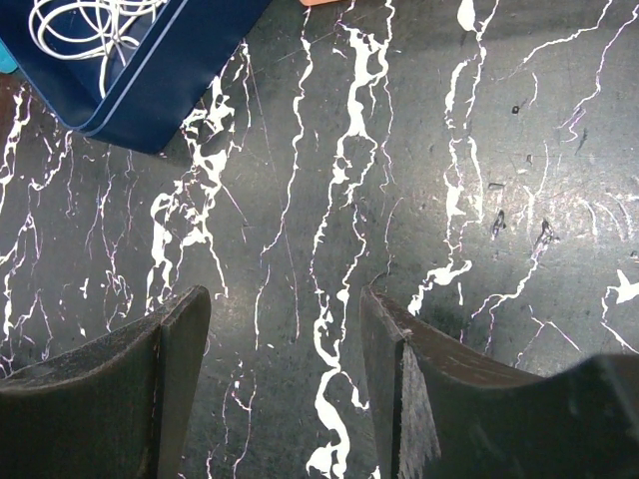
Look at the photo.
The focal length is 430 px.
Q: Find: distance between gripper tips and the navy tray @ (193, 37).
A: 18.5 cm
